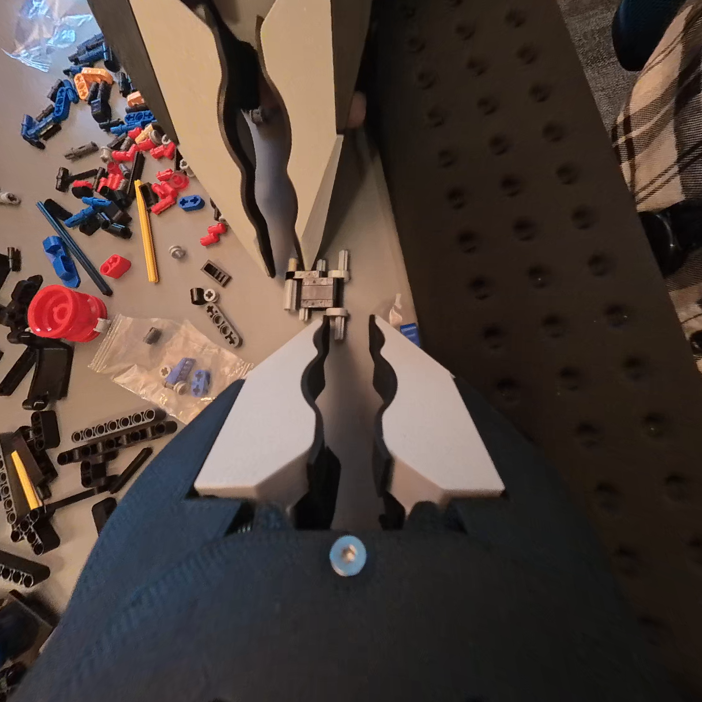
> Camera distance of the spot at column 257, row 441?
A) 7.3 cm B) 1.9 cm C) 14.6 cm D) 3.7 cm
A
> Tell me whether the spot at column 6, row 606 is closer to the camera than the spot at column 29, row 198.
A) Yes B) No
A
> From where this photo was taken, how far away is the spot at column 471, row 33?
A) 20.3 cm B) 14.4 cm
B
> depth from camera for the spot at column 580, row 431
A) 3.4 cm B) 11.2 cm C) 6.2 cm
B
